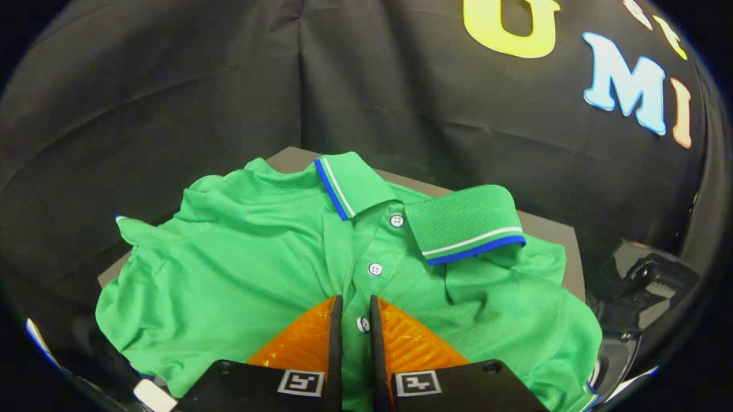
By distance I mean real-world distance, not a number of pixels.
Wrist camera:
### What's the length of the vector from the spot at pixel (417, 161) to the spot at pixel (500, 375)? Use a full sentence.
Going straight from the spot at pixel (417, 161) to the spot at pixel (500, 375) covers 781 millimeters.

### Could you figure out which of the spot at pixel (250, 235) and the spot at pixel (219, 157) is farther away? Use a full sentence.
Looking at the spot at pixel (250, 235) and the spot at pixel (219, 157), the one further back is the spot at pixel (219, 157).

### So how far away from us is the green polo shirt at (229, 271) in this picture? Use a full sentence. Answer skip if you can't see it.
Seen from the camera, the green polo shirt at (229, 271) lies at a depth of 161 millimeters.

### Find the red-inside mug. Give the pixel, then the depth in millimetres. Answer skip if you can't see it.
skip

